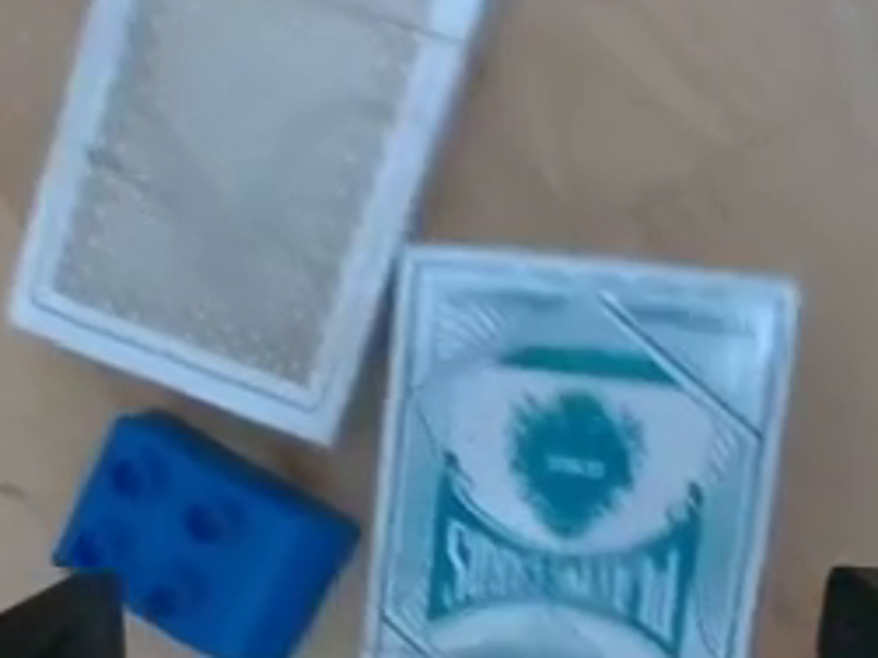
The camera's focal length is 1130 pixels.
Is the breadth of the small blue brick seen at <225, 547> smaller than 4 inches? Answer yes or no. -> Yes
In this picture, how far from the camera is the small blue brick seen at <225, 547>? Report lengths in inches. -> 8.0 inches
